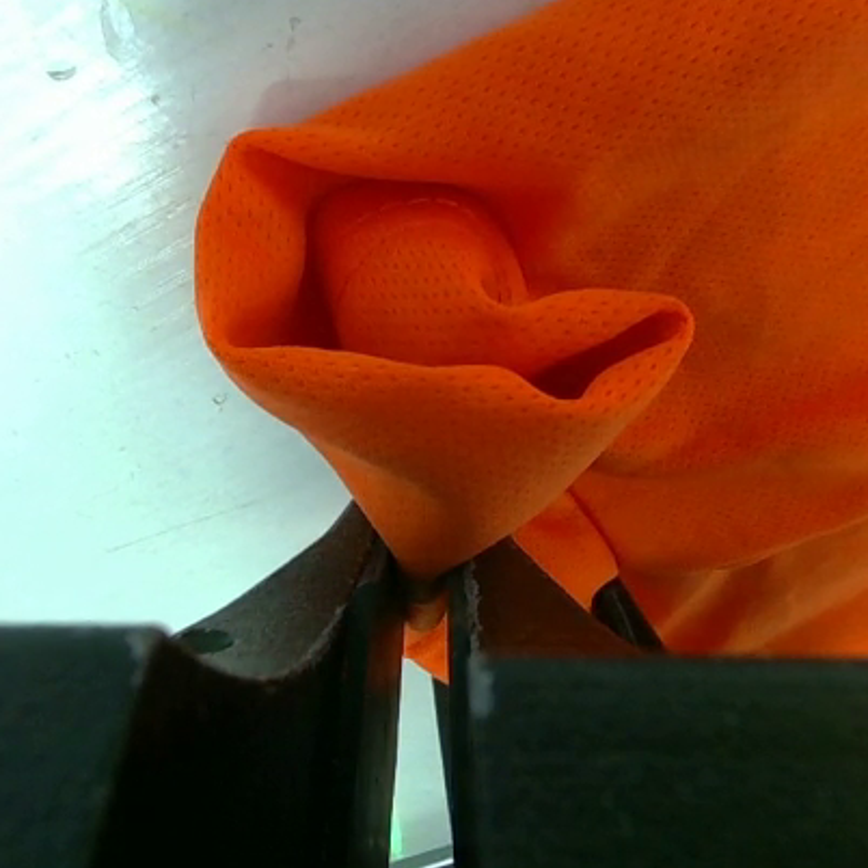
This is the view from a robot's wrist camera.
[request] How far are the tips of the gripper jaws from the orange cloth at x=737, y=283? Answer in a sentence.
[reply] I'd put it at 6.1 cm.
